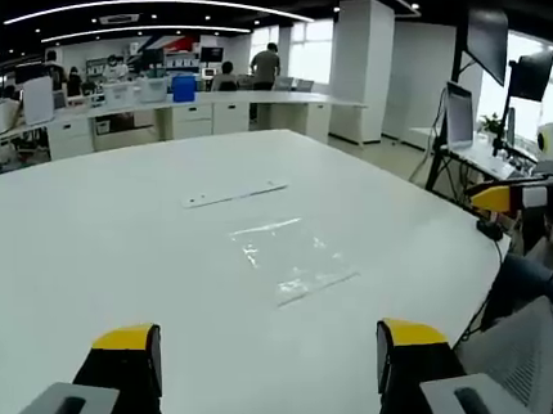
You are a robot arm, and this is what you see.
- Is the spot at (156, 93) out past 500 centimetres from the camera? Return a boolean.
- False
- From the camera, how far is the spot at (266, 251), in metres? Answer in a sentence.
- The camera sees the spot at (266, 251) at a depth of 0.504 metres.
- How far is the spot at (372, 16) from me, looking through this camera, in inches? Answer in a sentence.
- In camera coordinates, the spot at (372, 16) has a depth of 137.4 inches.
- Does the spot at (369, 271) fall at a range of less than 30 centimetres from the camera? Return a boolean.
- False
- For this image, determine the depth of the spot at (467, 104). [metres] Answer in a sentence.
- Along the camera's viewing axis, the spot at (467, 104) is 0.891 metres out.
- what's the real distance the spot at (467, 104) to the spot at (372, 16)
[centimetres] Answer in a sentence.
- As the crow flies, the spot at (467, 104) to the spot at (372, 16) is 383.9 centimetres.
